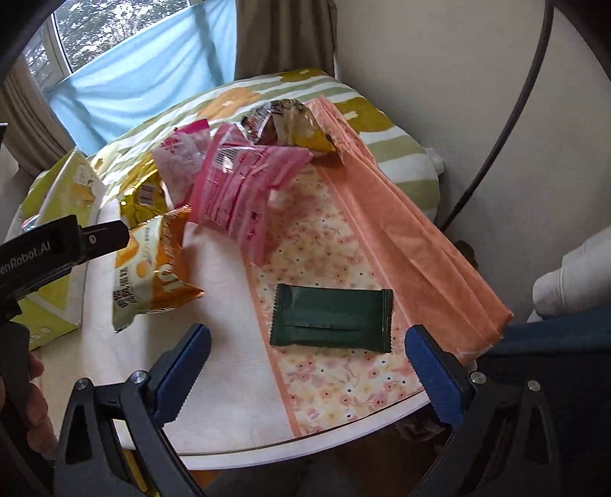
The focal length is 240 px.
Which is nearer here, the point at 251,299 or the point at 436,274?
the point at 436,274

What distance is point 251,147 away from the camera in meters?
0.20

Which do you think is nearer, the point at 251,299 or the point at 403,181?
the point at 251,299

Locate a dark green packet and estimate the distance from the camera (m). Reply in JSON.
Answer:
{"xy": [332, 319], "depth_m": 0.176}

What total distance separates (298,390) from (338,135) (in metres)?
0.25

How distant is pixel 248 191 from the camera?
0.20 meters

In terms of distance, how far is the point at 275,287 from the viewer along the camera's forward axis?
0.20 meters

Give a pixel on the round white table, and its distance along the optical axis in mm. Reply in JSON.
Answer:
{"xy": [229, 382], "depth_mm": 161}

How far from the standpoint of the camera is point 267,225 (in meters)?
0.23

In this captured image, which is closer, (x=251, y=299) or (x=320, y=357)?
(x=320, y=357)

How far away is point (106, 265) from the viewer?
23.3cm

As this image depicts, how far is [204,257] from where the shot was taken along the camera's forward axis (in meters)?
0.22

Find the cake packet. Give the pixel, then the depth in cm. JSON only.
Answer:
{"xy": [153, 264], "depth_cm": 16.7}

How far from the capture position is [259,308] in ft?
0.63

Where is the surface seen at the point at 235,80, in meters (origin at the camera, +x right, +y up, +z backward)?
(-0.389, 0.997, -0.967)

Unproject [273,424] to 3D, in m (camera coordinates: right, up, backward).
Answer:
(-0.024, -0.119, -0.140)

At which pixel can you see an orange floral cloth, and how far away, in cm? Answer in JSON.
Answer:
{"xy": [401, 245], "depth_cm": 15.0}

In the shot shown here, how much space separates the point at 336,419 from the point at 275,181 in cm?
19.7

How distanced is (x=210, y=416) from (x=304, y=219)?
202mm

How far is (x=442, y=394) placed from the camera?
0.07 m

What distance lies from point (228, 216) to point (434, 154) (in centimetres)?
74.3
